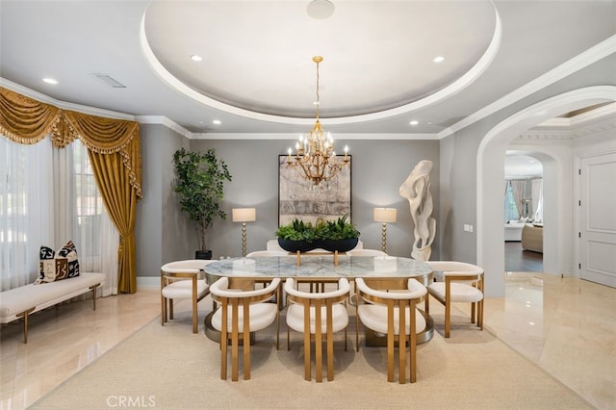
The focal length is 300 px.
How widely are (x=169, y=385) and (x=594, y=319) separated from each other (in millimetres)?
4664

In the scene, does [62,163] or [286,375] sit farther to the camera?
[62,163]

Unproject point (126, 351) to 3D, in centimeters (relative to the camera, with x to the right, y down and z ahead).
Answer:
(-169, 137, 278)

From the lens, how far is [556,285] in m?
5.00

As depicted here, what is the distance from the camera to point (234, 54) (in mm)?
3074

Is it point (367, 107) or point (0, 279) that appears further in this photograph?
point (367, 107)

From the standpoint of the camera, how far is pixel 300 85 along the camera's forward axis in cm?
390

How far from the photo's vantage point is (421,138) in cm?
574

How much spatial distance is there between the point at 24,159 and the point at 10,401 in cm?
264

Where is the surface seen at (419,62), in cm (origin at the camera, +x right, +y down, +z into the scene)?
(120, -154, 322)

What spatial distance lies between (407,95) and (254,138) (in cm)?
287

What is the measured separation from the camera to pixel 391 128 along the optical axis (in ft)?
17.5

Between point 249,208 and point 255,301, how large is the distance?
3186 millimetres

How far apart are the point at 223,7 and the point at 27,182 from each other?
3.15 m

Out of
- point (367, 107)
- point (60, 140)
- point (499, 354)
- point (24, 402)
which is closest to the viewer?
point (24, 402)

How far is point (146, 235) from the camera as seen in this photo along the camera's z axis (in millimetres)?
4719

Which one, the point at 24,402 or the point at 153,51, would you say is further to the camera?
the point at 153,51

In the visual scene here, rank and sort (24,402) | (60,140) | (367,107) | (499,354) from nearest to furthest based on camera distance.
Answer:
(24,402) → (499,354) → (60,140) → (367,107)

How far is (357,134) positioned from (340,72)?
2268mm

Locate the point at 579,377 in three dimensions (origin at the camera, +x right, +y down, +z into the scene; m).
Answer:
(2.16, 1.37, 2.38)

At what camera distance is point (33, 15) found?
215cm

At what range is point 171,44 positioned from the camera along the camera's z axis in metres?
2.86

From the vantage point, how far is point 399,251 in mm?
5801
